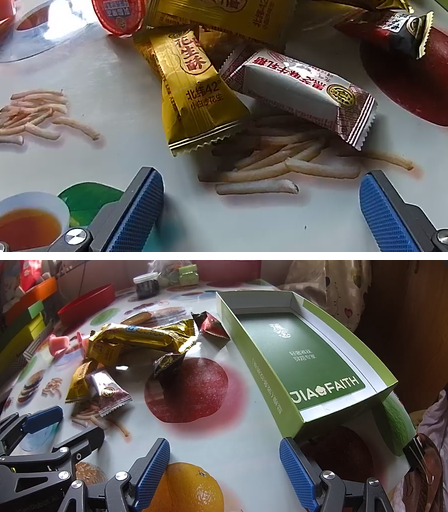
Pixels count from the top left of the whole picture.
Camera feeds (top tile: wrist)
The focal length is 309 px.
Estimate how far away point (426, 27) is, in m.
0.147
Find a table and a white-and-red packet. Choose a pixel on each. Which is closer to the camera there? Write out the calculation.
Table: at (141, 66), depth ≈ 15.9 cm
White-and-red packet: at (302, 93), depth ≈ 12.8 cm
Compare the depths: 12.8 < 15.9
Closer: white-and-red packet
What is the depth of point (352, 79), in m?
0.157
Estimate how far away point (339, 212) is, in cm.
11.4
